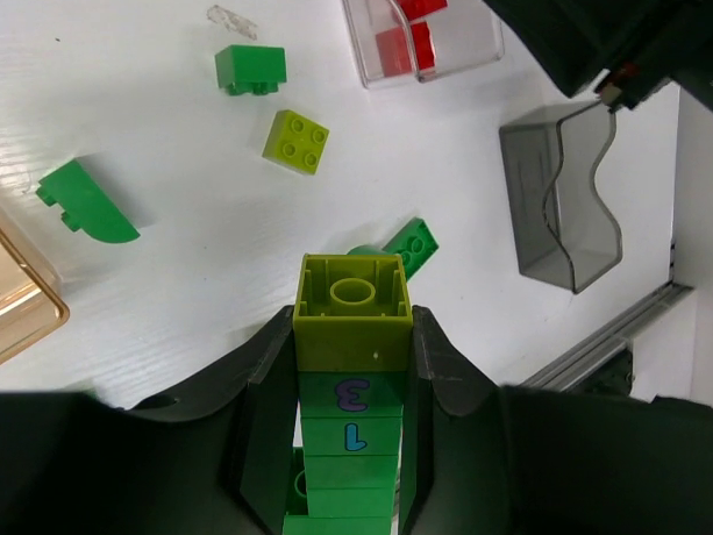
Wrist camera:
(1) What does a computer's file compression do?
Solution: It makes files take up less storage space by encoding their data more efficiently.
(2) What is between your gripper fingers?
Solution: A lime toy brick
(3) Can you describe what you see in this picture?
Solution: Black gripper fingers are around a stack of green toy bricks with a lime one at the end, above a white surface with more loose bricks and some clear plastic containers.
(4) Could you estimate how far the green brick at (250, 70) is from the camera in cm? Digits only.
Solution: 25.3
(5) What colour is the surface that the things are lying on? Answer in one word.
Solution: White
